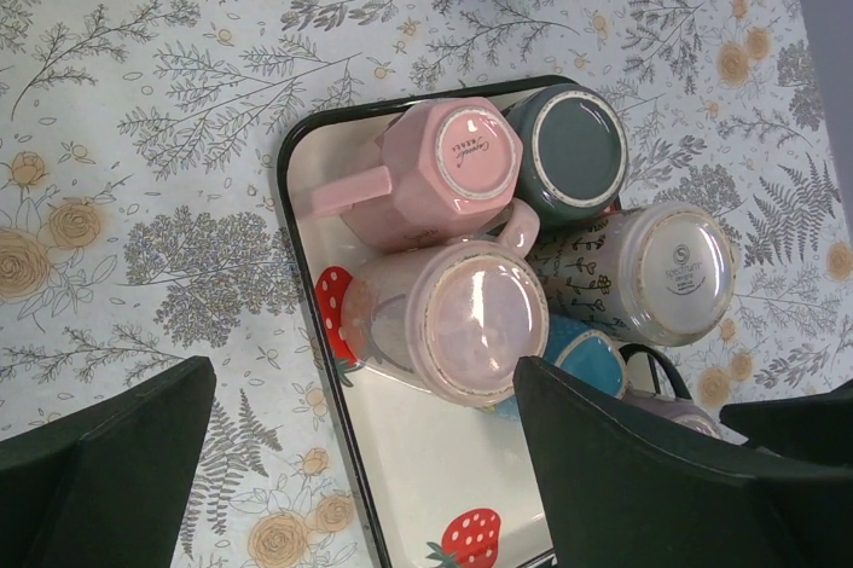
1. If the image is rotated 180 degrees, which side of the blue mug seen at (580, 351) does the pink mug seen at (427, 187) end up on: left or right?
Right
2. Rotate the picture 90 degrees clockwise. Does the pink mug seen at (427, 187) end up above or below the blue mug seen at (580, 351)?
Above
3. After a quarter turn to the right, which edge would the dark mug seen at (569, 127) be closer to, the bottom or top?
Bottom
